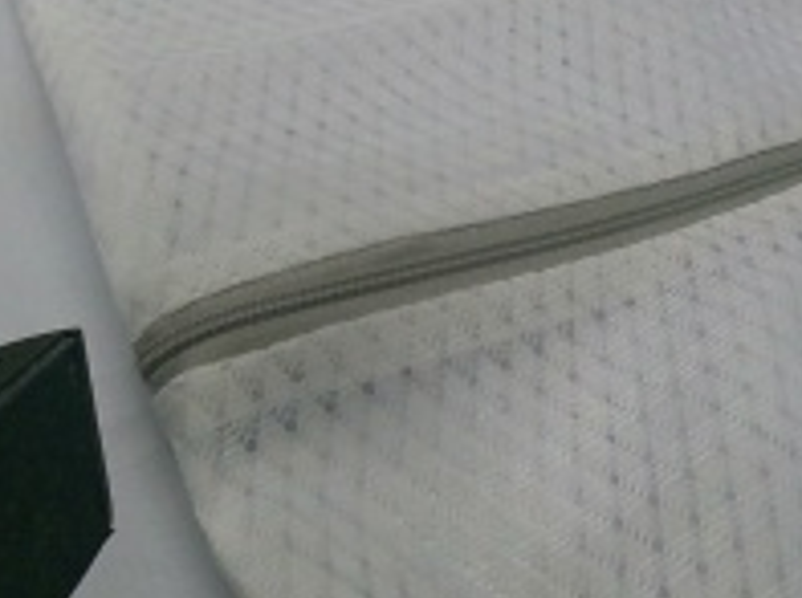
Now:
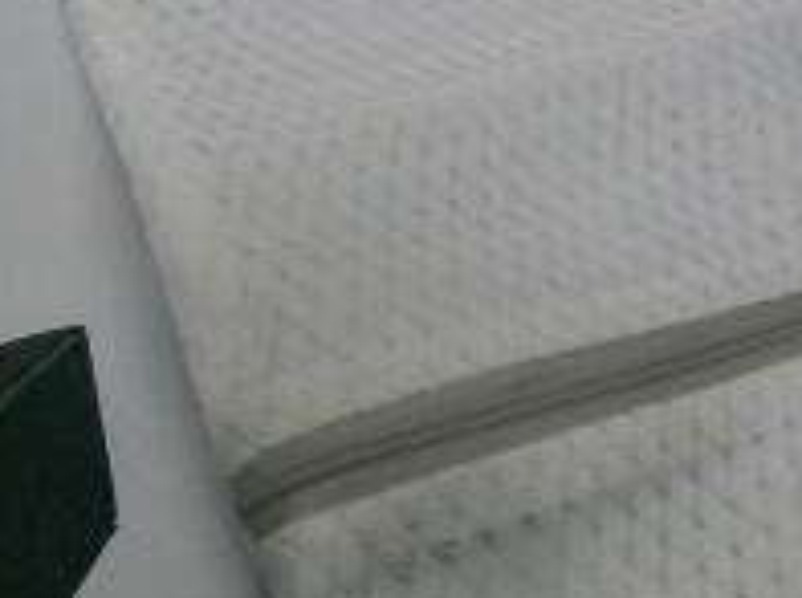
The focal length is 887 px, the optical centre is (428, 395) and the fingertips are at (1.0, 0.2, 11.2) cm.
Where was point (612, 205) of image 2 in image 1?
[500, 112]
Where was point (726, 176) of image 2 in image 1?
[610, 84]
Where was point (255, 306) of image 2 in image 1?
[158, 199]
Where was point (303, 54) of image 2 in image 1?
[221, 3]
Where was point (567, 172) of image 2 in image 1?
[459, 87]
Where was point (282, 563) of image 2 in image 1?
[175, 408]
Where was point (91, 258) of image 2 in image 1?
[23, 183]
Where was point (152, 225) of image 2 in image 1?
[70, 140]
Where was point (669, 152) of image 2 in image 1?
[557, 65]
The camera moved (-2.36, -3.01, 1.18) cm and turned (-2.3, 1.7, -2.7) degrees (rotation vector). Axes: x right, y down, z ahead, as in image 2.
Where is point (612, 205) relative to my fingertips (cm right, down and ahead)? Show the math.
In image 1: (500, 112)
Lens distortion: small
Corrected for the turn = (500, 112) rotated by (2.3, -1.7, 2.7) degrees = (489, 76)
Parallax in y = 76 - 205 = -129 px
Pixels from centre = 76 - 395 = -319 px
Depth = (focal length * move down - pixels from centre * move ahead) / parallax = (887 * (-3.01) - (-319) * 1.18) / (-129) = (-2669.87 - (-376.42)) / (-129) = -2293.45 / (-129) = 17.8 cm
Right of the camera = (x - centre x) * depth / focal length = (612 - 428) * 17.8 / 887 = 3.7 cm
Down from the camera = (y - centre y) * depth / focal length = (205 - 395) * 17.8 / 887 = -3.8 cm
Offset = (right, down, depth) - fingertips = (3.7, -3.8, 17.8) - (1.0, 0.2, 11.2) = (2.7, -4.0, 6.6) cm
Is that point where the fingertips would close? no
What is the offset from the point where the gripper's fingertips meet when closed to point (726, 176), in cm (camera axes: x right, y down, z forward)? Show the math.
In image 1: (610, 84)
Lens distortion: small
Corrected for the turn = (610, 84) rotated by (2.3, -1.7, 2.7) degrees = (601, 54)
Parallax in x = 601 - 726 = -125 px
Pixels from centre = 601 - 428 = 173 px
Depth = (focal length * move right - pixels from centre * move ahead) / parallax = (887 * (-2.36) - 173 * 1.18) / (-125) = (-2093.32 - 204.14) / (-125) = -2297.46 / (-125) = 18.4 cm
Right of the camera = (x - centre x) * depth / focal length = (726 - 428) * 18.4 / 887 = 6.2 cm
Down from the camera = (y - centre y) * depth / focal length = (176 - 395) * 18.4 / 887 = -4.5 cm
Offset = (right, down, depth) - fingertips = (6.2, -4.5, 18.4) - (1.0, 0.2, 11.2) = (5.2, -4.7, 7.2) cm
Is that point where the fingertips would close? no
